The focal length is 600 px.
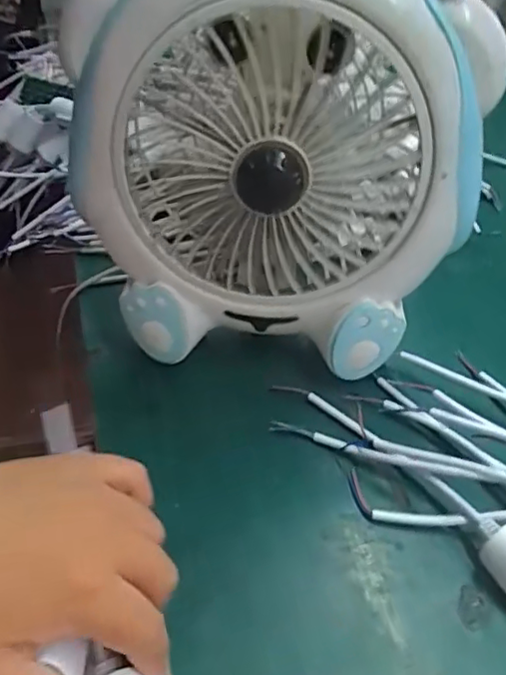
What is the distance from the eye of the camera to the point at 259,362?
0.429 metres

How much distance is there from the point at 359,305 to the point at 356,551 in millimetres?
150

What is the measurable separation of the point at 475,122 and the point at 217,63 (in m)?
0.151

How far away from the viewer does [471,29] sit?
1.027 ft

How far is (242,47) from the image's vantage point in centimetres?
32.0

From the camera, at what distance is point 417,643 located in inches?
11.53

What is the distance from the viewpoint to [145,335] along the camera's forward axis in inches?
16.13

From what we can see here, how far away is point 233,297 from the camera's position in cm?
40.0

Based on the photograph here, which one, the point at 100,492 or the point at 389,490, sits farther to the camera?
the point at 389,490

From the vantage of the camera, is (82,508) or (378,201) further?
(378,201)

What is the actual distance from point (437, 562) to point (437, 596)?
19 millimetres

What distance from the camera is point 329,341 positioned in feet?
1.329

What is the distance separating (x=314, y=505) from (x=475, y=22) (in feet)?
0.912

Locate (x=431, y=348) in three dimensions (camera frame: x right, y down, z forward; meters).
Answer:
(0.134, 0.009, 0.451)

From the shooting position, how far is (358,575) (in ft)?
1.036

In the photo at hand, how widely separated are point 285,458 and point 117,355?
15.0 cm

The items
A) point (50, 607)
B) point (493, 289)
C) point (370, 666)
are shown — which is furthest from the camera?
point (493, 289)

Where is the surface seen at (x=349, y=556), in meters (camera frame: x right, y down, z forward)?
(0.052, 0.117, 0.324)

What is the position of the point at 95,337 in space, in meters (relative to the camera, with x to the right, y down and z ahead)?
(-0.116, 0.000, 0.444)

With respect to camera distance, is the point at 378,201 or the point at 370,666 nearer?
the point at 370,666

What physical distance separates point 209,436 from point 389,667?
0.533ft

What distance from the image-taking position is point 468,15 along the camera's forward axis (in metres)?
0.312

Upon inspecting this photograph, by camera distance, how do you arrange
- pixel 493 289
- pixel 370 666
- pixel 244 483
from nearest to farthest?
pixel 370 666 → pixel 244 483 → pixel 493 289
